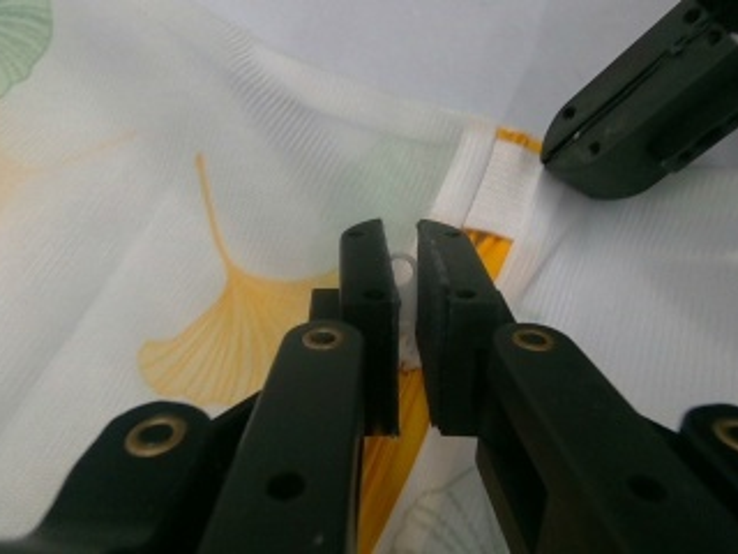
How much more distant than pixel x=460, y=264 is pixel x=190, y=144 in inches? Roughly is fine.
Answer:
2 in
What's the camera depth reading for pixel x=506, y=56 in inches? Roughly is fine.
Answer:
5 in
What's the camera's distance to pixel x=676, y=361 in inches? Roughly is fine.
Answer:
4 in
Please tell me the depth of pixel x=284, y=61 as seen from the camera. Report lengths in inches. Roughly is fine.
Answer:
6 in
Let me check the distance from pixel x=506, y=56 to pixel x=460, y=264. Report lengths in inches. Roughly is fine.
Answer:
4 in
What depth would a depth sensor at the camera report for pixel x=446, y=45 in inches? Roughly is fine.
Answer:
6 in
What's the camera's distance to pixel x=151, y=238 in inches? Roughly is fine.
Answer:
5 in
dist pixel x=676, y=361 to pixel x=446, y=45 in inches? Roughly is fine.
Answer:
4 in
